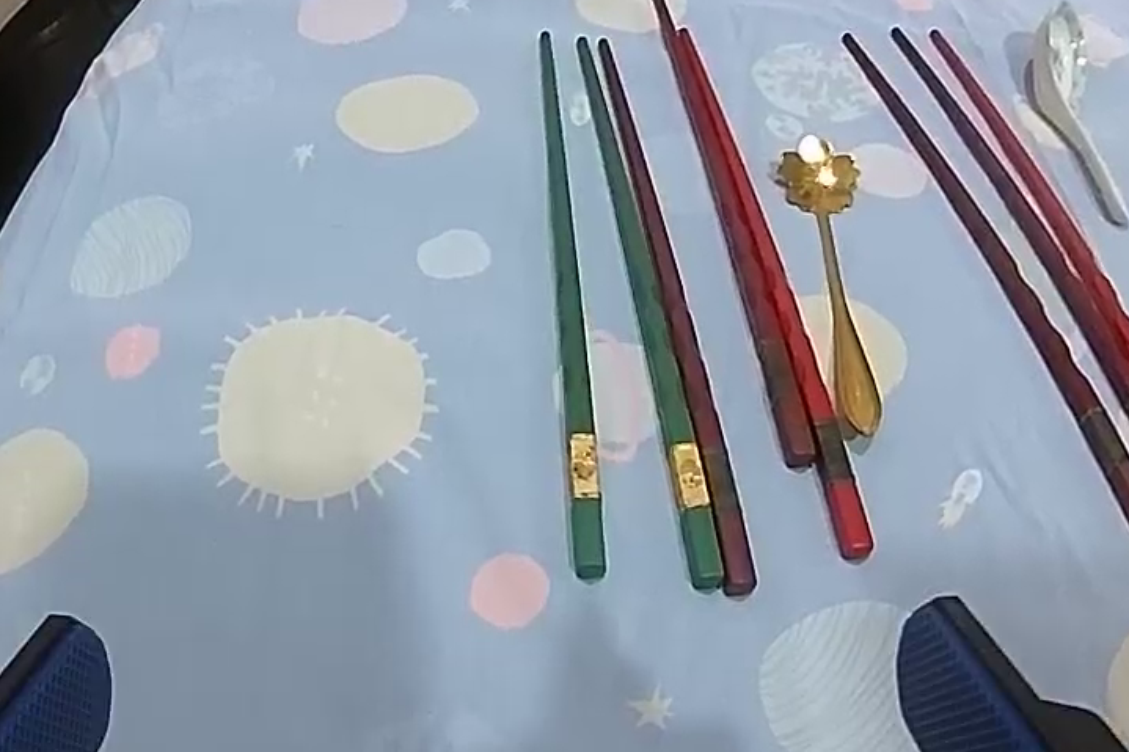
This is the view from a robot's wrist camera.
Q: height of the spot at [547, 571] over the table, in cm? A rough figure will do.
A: Approx. 0cm
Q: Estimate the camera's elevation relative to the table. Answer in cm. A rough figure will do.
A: Approx. 21cm
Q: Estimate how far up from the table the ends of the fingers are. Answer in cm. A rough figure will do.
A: Approx. 9cm
